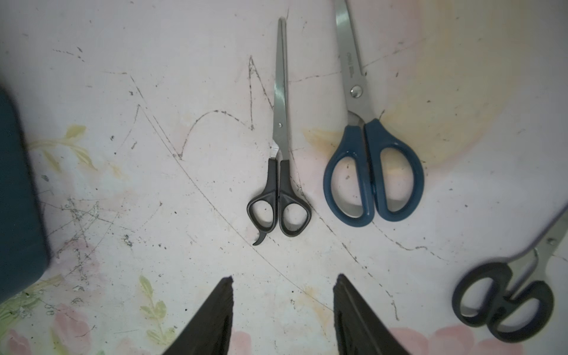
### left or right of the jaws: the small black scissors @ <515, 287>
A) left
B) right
B

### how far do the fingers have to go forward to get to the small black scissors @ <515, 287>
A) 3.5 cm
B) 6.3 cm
A

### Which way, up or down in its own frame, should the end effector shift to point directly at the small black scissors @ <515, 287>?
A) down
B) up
A

